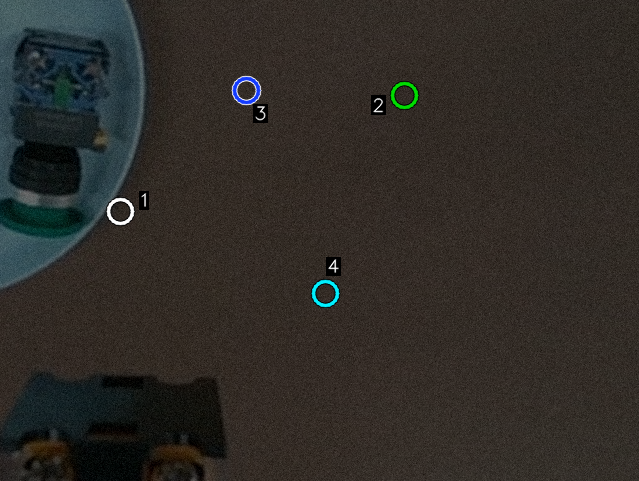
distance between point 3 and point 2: 3 inches
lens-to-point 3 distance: 16 inches
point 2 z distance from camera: 17 inches
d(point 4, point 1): 4 inches
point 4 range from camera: 18 inches
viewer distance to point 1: 16 inches
